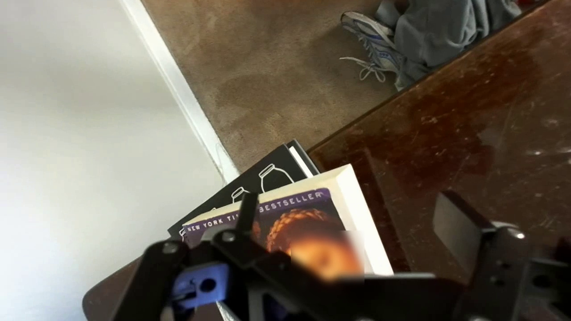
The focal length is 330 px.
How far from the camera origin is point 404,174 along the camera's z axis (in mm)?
235

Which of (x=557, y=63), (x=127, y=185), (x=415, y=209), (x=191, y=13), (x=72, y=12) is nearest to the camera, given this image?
(x=557, y=63)

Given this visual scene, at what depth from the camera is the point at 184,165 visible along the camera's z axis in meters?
1.08

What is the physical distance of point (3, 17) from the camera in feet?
2.60

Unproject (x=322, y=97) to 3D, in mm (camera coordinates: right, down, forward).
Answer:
(112, -212, 1066)

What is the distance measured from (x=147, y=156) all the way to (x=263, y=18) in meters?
0.58

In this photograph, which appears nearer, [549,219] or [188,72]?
[549,219]

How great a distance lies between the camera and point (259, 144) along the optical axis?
1194mm

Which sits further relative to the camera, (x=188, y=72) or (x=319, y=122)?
(x=188, y=72)

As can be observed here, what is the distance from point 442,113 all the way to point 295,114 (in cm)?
91.1

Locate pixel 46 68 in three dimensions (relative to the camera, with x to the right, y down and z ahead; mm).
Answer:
(-609, -238, 827)

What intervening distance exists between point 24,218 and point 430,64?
946 mm

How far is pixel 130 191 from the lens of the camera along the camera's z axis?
2.842 feet

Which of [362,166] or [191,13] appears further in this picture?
[191,13]

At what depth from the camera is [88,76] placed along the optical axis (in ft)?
3.03

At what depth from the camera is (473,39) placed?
2.458ft

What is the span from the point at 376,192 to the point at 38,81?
894mm

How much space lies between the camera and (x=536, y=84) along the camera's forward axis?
19.9 cm

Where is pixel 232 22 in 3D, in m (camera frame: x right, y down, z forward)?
(-0.193, -0.486, 1.136)

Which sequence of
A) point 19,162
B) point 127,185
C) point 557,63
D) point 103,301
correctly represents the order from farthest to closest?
point 127,185, point 19,162, point 103,301, point 557,63

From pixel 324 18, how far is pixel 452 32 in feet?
1.32

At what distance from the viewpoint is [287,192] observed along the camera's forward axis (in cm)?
19.9

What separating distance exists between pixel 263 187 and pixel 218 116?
1.04 meters
